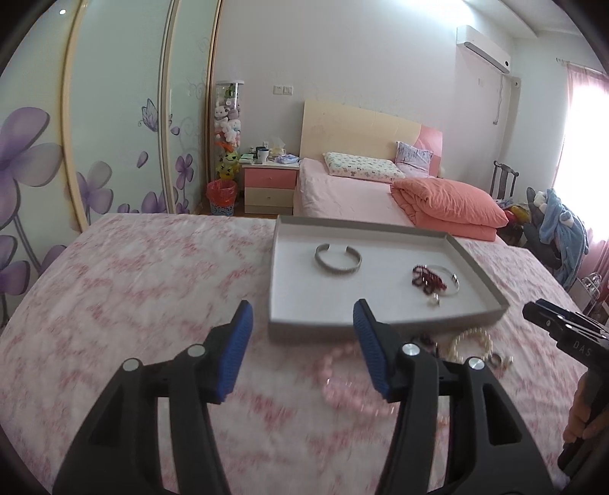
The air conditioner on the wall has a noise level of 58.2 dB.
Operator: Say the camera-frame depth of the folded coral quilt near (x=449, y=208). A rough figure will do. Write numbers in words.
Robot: Forty-three inches.
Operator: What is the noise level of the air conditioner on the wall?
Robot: The air conditioner's noise level is 58.2 dB.
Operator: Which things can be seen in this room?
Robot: There is a bed with pillows and a quilt, a bedside cabinet, a bin, a wardrobe, a wall air conditioner, a chair with clothes on it, and a table with a tray and jewellery.
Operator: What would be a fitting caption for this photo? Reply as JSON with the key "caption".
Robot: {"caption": "A gripper reaches over a table with a tray and jewellery in a bedroom"}
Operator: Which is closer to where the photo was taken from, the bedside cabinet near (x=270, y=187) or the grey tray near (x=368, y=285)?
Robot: The grey tray.
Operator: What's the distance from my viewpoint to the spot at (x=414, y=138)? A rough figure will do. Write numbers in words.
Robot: Seventy-nine inches.
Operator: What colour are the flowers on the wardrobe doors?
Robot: Purple
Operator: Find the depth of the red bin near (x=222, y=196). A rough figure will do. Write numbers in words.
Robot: Seventy-two inches.
